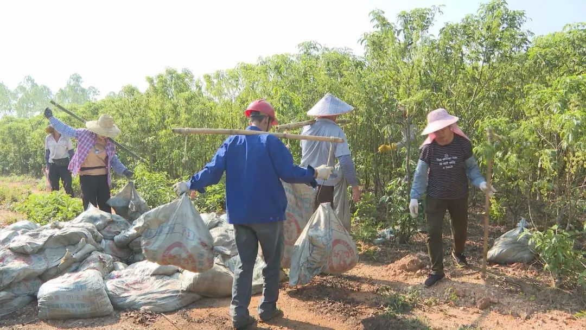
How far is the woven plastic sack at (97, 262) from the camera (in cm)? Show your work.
Endpoints: (83, 260), (114, 267)
True size ≈ 29.3 cm
Apparent size = sqrt((114 - 83)^2 + (267 - 260)^2) = 32 px
Focal length ≈ 440 px
Distance = focal length * true size / apparent size = 440 * 29.3 / 32 = 402.9 cm
